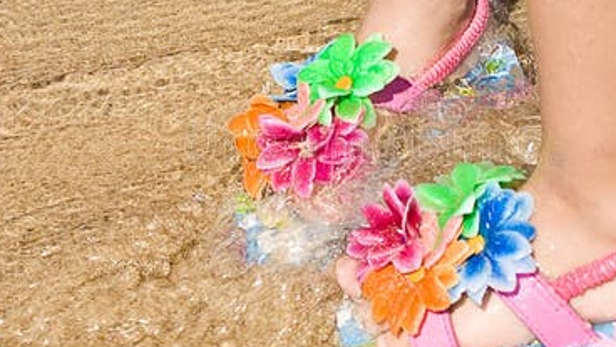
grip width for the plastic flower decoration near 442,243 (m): 0.082
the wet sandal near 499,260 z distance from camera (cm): 98.6
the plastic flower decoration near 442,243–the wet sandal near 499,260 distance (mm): 25
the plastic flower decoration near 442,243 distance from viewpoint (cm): 99.1
